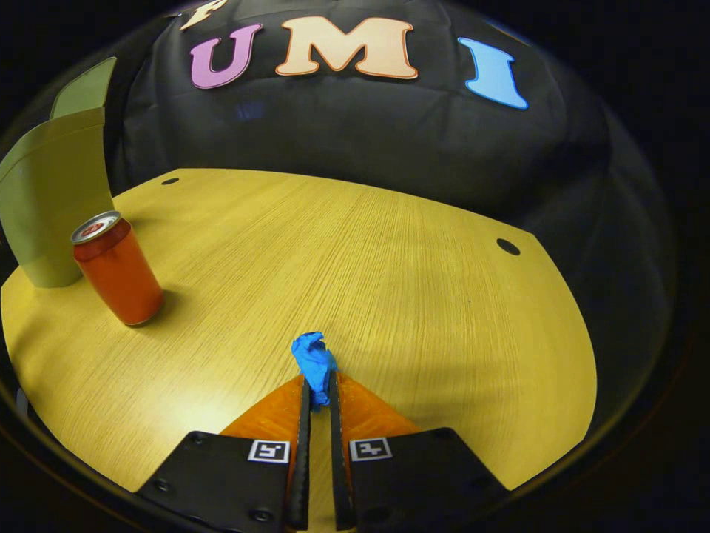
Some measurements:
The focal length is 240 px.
**Question:** Let me know the depth of the spot at pixel [344, 124].
a) 24.8 centimeters
b) 46.3 centimeters
**Answer:** b

**Question:** Is it the spot at pixel [307, 409] or the spot at pixel [185, 162] that's closer to the camera?
a) the spot at pixel [185, 162]
b) the spot at pixel [307, 409]
**Answer:** b

**Question:** Does the spot at pixel [381, 406] or the spot at pixel [294, 437] sit farther from the camera?
a) the spot at pixel [294, 437]
b) the spot at pixel [381, 406]
**Answer:** b

**Question:** So how far is the spot at pixel [185, 162] from the spot at pixel [237, 118]?
a) 29.3 centimeters
b) 62.4 centimeters
**Answer:** a

**Question:** Identify the one closer to the camera: the spot at pixel [319, 427] or the spot at pixel [237, 118].
a) the spot at pixel [319, 427]
b) the spot at pixel [237, 118]
**Answer:** a

